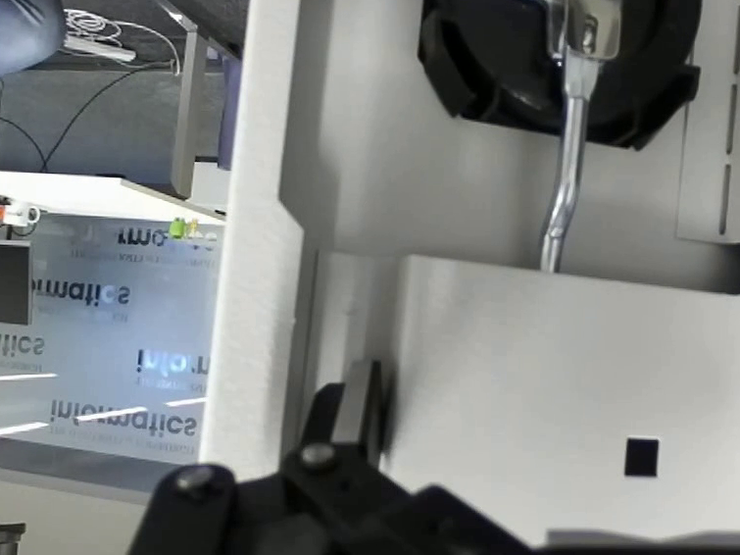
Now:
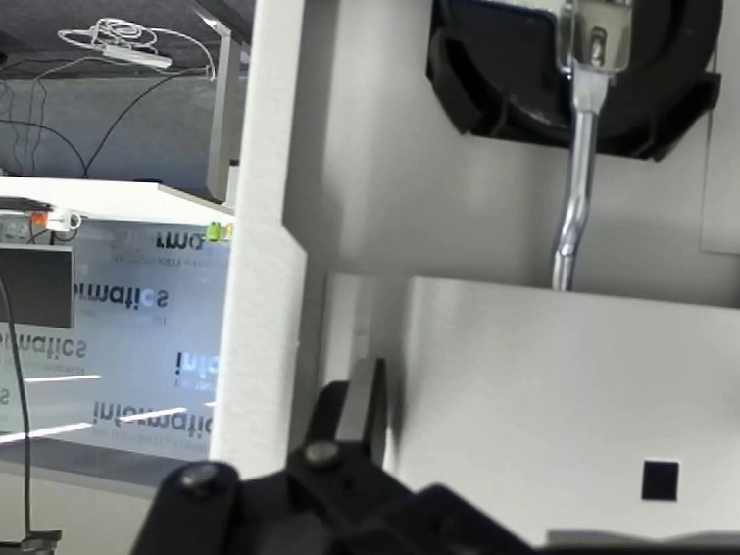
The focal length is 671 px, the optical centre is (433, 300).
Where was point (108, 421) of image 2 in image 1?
[66, 420]
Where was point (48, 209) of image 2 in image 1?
[5, 202]
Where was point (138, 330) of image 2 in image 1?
[98, 327]
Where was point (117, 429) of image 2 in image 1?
[75, 429]
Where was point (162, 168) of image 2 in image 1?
[124, 163]
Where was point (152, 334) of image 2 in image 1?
[112, 331]
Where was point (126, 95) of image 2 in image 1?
[88, 88]
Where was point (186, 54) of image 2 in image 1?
[151, 48]
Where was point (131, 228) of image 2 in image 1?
[92, 224]
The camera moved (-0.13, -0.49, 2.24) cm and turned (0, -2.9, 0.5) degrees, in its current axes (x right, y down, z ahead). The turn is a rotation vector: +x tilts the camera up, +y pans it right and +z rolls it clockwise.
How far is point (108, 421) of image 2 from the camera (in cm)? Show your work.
In image 1: (66, 420)
Lens distortion: small
Corrected for the turn = (66, 420) rotated by (0, 2.9, -0.5) degrees = (110, 420)
Disparity in x = 110 - 108 = 2 px, too small to triangulate
Depth ≈ 320.0 cm
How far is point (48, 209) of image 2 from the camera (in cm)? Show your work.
In image 1: (5, 202)
Lens distortion: small
Corrected for the turn = (5, 202) rotated by (0, 2.9, -0.5) degrees = (51, 208)
Disparity in x = 51 - 48 = 3 px, too small to triangulate
Depth ≈ 276.3 cm
